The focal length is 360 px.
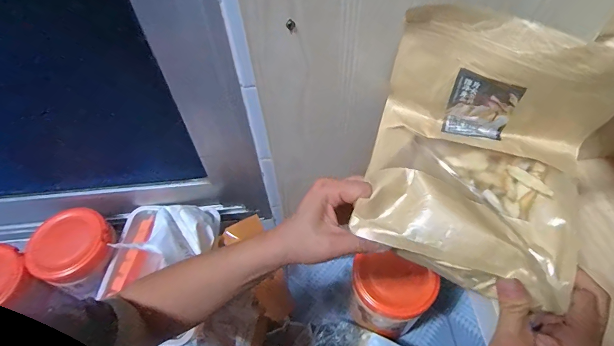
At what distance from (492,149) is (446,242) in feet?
0.358

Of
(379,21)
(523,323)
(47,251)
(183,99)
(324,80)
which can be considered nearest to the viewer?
(523,323)

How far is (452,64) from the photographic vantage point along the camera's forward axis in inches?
12.14

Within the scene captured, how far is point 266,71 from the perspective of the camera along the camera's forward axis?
33.9 centimetres

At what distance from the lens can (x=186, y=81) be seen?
50.0 cm

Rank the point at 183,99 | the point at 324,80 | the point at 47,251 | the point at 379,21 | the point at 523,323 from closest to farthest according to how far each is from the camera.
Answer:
the point at 523,323
the point at 379,21
the point at 324,80
the point at 183,99
the point at 47,251

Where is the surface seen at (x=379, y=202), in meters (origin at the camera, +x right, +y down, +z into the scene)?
(0.062, 0.025, 0.307)

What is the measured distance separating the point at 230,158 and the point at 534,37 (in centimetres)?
47.7

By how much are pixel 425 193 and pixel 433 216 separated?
0.020 metres

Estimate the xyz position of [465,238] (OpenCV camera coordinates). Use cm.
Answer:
(12.4, 5.1, 28.0)

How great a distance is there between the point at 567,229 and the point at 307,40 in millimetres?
266

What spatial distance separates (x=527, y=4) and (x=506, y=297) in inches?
9.70

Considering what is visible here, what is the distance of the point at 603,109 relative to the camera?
277 millimetres

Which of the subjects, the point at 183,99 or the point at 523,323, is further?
the point at 183,99

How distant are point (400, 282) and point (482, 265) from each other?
29.2cm

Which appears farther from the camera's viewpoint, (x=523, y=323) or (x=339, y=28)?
(x=339, y=28)

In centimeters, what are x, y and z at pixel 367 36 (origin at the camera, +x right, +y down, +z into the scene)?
(5.4, -12.2, 32.2)

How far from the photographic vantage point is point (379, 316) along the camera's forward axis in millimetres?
585

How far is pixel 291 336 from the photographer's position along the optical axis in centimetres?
65.4

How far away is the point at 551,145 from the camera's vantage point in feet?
1.087

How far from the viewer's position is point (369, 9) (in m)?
0.301

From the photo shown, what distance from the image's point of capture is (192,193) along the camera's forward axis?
0.690 metres

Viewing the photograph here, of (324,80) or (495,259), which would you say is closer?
(495,259)
